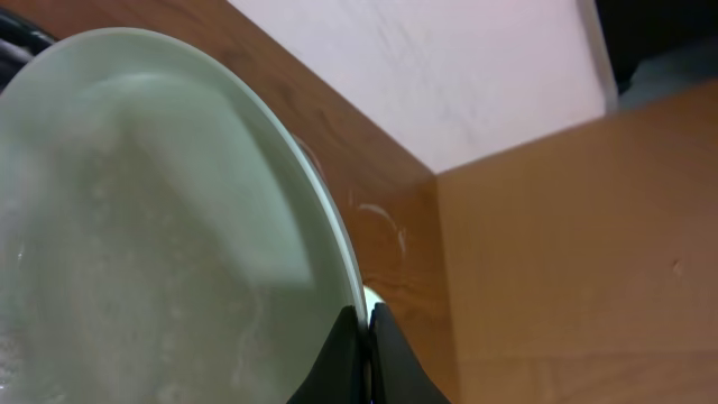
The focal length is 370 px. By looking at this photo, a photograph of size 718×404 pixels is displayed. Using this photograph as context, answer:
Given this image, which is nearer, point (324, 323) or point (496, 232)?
point (324, 323)

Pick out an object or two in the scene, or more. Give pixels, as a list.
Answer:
- pale mint plate [136, 225]

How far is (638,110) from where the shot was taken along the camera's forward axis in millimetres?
647

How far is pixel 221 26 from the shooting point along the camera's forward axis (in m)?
0.46

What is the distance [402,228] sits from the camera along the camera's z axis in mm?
667

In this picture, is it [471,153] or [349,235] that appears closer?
[349,235]

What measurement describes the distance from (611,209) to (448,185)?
314 millimetres

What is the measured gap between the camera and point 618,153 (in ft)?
2.11

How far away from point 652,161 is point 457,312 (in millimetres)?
431

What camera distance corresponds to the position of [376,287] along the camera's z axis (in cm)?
55.0

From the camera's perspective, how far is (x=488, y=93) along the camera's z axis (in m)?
0.63

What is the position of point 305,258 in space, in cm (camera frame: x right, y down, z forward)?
(-1.4, 1.6, 10.0)

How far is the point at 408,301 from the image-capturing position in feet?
2.00

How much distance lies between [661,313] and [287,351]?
662 millimetres

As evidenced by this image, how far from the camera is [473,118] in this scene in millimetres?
689

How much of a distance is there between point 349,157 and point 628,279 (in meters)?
0.49

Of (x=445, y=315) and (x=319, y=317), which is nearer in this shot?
(x=319, y=317)

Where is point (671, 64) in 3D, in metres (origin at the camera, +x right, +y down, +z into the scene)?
(0.533, -0.229, 0.609)
